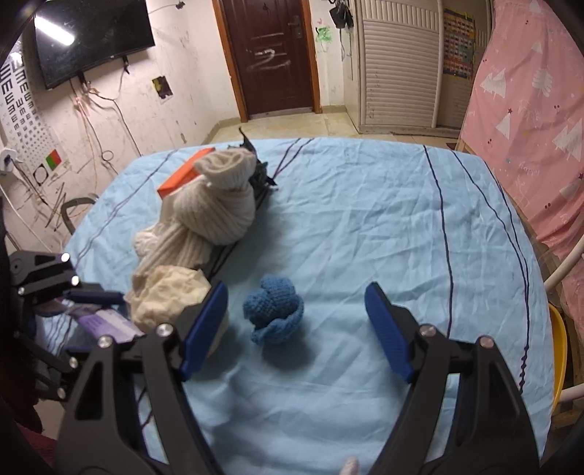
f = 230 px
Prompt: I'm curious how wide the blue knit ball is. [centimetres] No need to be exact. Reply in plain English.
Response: The true width of the blue knit ball is 3 cm.

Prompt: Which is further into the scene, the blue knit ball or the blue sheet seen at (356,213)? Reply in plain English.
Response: In terms of distance to the camera, between the blue knit ball and the blue sheet the larger belongs to the blue sheet.

